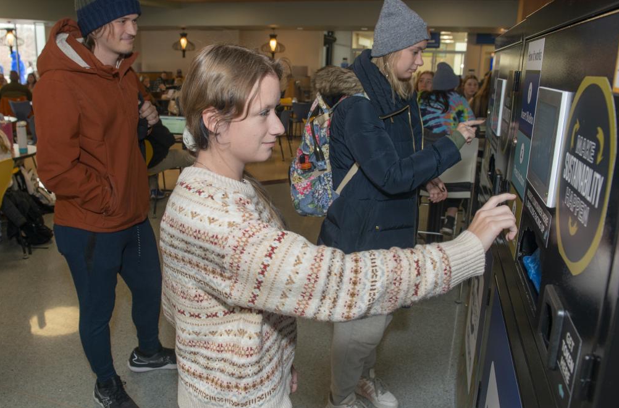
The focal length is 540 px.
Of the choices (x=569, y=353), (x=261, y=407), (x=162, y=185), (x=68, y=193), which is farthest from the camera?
(x=162, y=185)

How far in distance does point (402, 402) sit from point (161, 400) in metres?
1.08

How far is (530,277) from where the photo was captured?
3.42 ft

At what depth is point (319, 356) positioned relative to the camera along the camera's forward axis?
2.76 m

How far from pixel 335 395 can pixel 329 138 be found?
3.42 ft

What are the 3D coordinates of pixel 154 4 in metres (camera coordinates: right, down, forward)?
(-3.55, -4.59, 12.13)

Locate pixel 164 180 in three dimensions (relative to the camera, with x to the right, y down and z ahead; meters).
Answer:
(-1.61, -0.26, 5.89)

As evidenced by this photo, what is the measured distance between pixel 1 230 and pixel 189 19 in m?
9.57

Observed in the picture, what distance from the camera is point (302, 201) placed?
213cm

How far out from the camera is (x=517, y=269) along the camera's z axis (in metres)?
1.14

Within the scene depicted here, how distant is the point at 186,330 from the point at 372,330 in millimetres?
988

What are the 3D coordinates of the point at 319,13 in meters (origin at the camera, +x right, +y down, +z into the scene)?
(0.21, -4.27, 11.96)

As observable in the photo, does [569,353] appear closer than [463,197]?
Yes

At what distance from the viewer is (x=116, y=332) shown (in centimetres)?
298

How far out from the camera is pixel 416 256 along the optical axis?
0.99 meters

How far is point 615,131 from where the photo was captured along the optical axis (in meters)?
0.62

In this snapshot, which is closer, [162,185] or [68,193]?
[68,193]

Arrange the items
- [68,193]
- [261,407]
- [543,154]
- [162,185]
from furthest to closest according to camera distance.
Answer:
1. [162,185]
2. [68,193]
3. [261,407]
4. [543,154]

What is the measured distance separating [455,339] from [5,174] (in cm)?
338

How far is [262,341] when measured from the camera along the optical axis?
45.5 inches

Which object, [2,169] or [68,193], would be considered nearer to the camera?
[68,193]

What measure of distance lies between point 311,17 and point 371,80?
1085cm

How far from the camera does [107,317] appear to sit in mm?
2112
